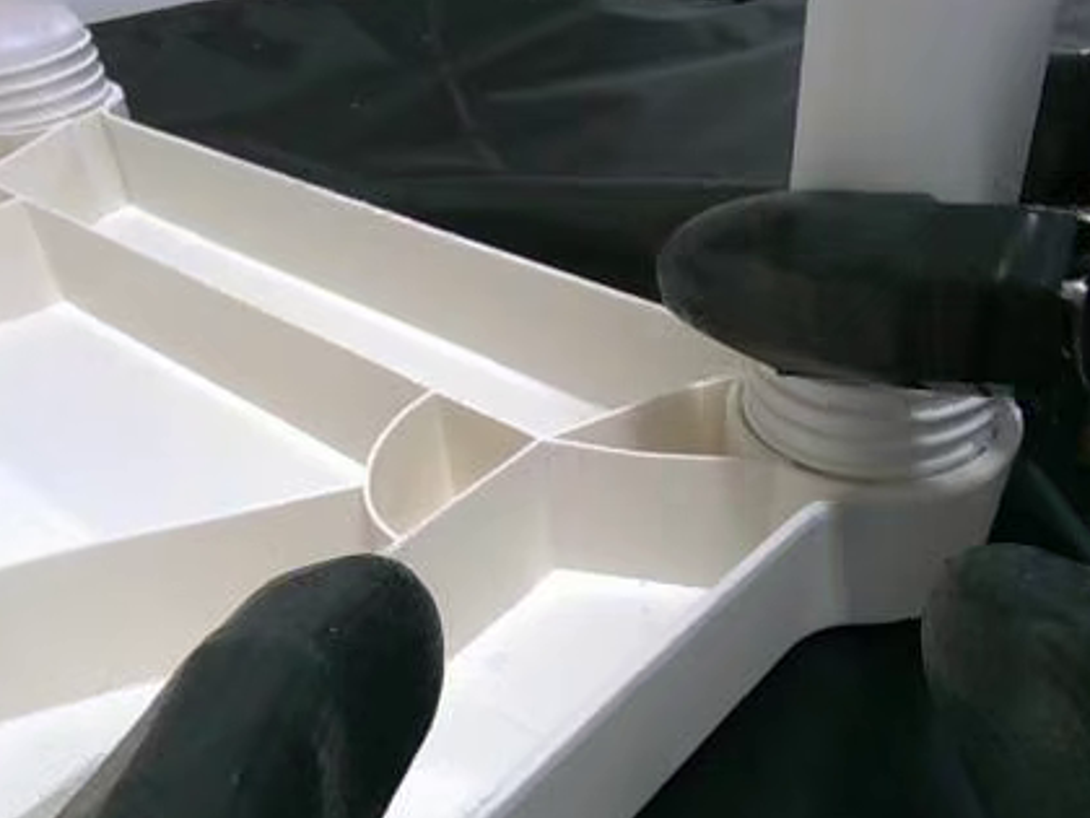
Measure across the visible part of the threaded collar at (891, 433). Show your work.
Real size ≈ 4.1 cm
Edge pixels: (739, 413), (989, 447)
Size in pixels = sqrt((989 - 739)^2 + (447 - 413)^2) = 252 px
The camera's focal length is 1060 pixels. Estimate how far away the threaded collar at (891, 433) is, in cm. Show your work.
Distance = focal length * real size / size in pixels = 1060 * 4.1 / 252 = 17.2 cm
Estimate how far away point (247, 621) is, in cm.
8.2
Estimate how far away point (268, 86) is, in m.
0.45
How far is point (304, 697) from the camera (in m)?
0.07
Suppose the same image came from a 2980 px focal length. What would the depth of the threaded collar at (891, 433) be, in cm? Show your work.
Distance = focal length * real size / size in pixels = 2980 * 4.1 / 252 = 48.5 cm
